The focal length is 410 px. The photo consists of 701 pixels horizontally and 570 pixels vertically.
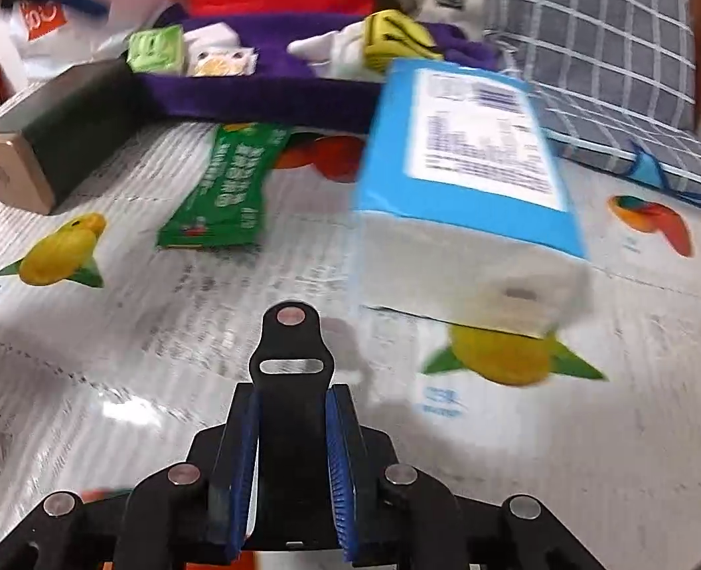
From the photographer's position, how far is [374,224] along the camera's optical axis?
0.465 ft

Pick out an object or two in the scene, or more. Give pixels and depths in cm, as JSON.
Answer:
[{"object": "purple cloth", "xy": [258, 90], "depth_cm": 26.2}, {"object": "black strap", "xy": [289, 372], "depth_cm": 12.5}]

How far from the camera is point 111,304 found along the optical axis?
17.4 centimetres

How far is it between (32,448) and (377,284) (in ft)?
0.54

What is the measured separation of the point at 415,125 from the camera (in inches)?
6.79

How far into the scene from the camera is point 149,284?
7.21 inches

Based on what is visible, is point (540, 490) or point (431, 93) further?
point (431, 93)

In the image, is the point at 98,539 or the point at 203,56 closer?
the point at 98,539

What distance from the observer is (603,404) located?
0.15 metres

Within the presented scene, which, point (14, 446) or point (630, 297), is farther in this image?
point (630, 297)

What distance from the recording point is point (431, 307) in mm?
170

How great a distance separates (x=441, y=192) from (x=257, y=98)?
0.613 ft

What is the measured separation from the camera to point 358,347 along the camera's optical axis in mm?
166

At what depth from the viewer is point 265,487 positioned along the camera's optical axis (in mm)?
99

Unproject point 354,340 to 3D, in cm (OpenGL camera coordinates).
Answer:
(0.2, -2.3, -16.9)

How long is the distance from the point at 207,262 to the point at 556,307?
163 millimetres

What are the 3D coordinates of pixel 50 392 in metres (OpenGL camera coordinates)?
(-0.132, -0.049, -0.141)

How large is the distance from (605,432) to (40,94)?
40.3 centimetres
